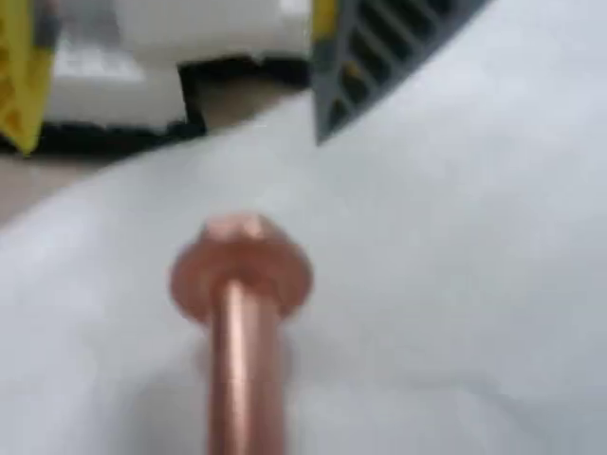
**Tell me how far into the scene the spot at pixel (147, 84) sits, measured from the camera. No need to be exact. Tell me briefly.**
13 cm, roughly.

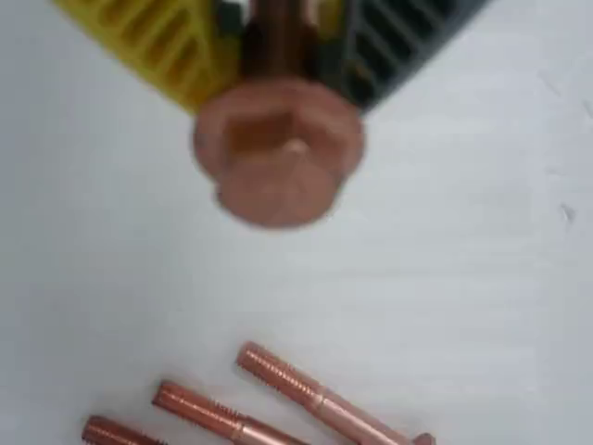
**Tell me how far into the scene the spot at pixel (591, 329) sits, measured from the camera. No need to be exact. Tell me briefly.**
23 cm, roughly.

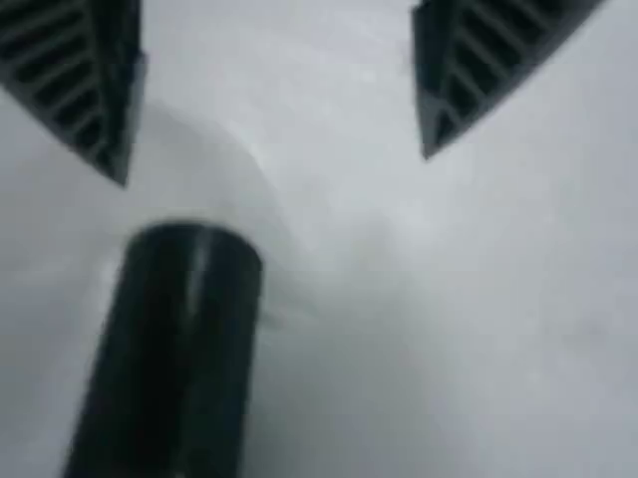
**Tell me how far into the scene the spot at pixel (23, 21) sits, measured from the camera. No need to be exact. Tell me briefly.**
6 cm, roughly.

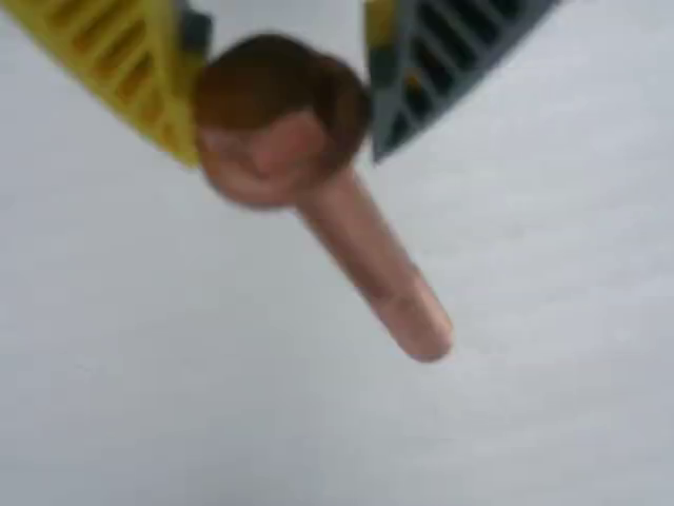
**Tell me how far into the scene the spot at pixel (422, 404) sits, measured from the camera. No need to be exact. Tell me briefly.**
30 cm, roughly.

